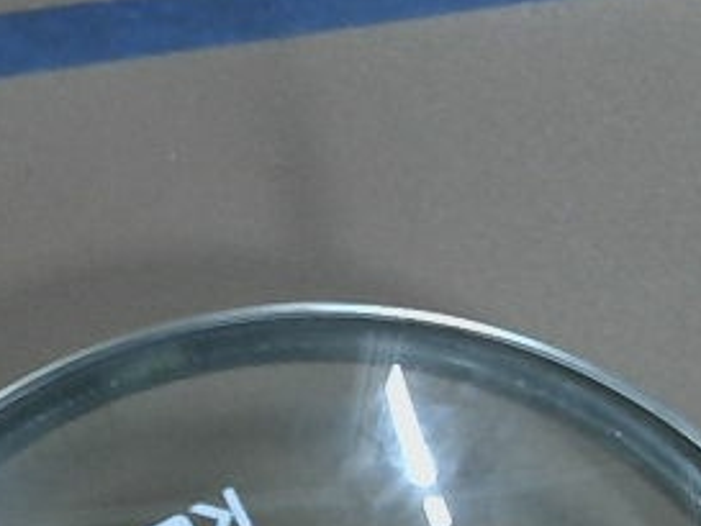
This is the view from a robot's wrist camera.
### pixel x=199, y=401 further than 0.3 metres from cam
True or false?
False

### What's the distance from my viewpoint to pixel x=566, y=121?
0.197 metres

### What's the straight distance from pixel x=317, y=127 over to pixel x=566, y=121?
0.040 metres

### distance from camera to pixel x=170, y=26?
0.192 metres

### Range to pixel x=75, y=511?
0.179 metres

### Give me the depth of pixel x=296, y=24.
0.194 metres

